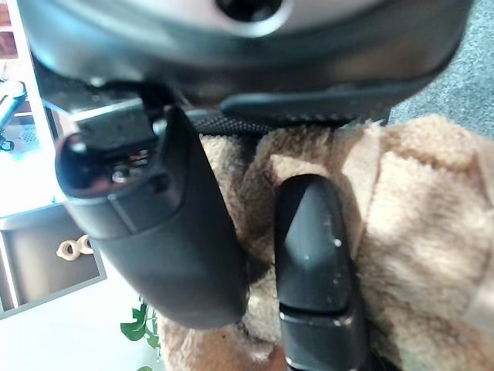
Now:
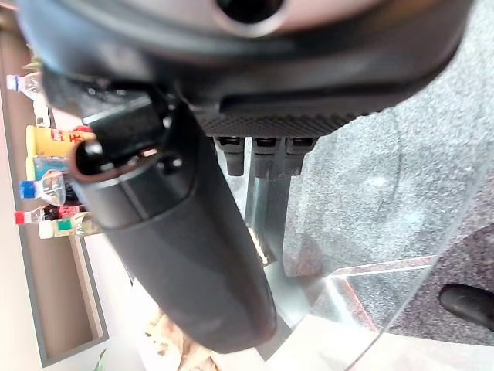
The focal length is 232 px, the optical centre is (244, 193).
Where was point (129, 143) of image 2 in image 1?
on the gripper
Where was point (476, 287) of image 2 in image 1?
out of view
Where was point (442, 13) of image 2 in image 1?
on the gripper
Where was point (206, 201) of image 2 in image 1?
on the gripper
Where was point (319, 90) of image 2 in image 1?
on the gripper
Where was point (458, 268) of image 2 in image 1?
out of view
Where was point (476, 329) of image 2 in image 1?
out of view
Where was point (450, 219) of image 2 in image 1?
out of view
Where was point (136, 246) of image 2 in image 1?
on the gripper
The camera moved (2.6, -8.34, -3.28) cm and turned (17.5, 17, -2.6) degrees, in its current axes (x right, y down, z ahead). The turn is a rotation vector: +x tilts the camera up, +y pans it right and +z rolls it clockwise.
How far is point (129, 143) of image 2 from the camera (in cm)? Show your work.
Match in image 1: it moves with the camera, so can't triangulate
Depth ~ 6.2 cm
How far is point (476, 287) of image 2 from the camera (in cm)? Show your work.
Match in image 1: out of view, so can't triangulate
Depth ~ 49.3 cm
